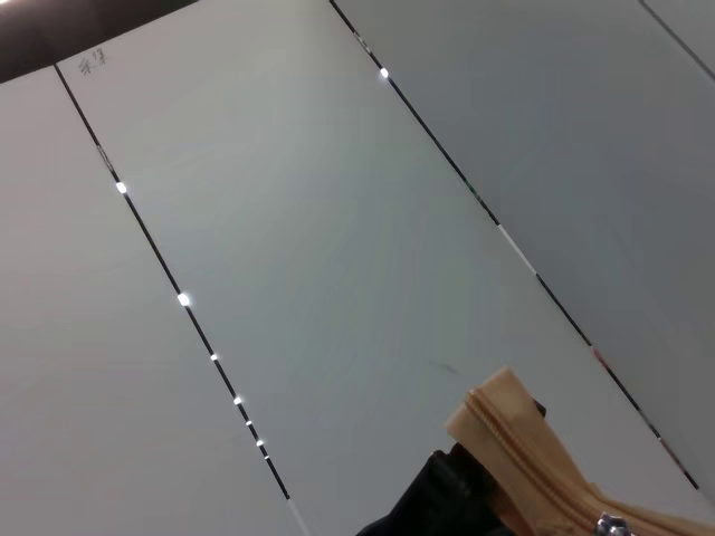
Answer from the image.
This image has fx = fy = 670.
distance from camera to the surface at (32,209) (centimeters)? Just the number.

88.1

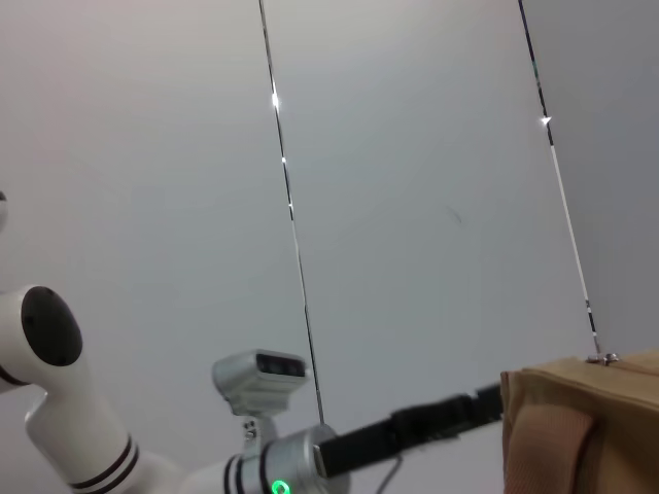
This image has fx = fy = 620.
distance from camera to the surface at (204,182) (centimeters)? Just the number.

86.1

